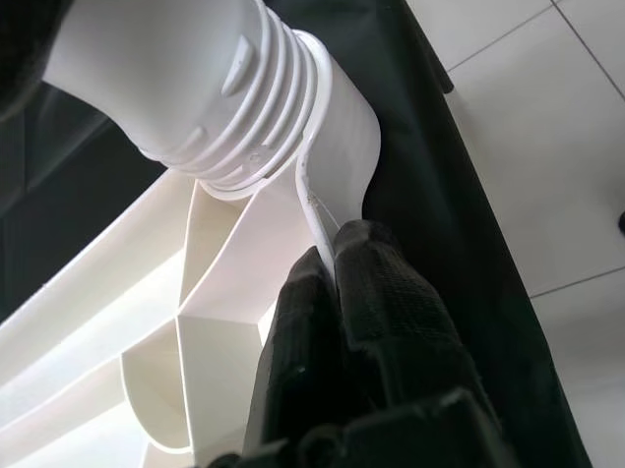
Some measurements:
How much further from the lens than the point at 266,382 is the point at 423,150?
68 millimetres
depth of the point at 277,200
109 millimetres
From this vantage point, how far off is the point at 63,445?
207 millimetres
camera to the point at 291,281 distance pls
83 millimetres
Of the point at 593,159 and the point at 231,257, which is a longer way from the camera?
the point at 593,159
